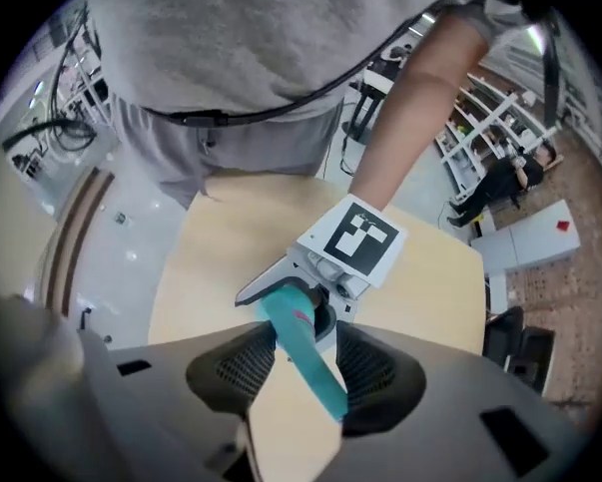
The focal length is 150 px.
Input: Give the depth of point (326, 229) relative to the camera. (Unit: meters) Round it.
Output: 0.15 m
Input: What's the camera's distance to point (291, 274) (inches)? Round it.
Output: 7 in
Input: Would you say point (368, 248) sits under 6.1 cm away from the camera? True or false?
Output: false
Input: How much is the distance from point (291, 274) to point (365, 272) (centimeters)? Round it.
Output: 8 cm
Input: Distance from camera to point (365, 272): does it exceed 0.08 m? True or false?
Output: true
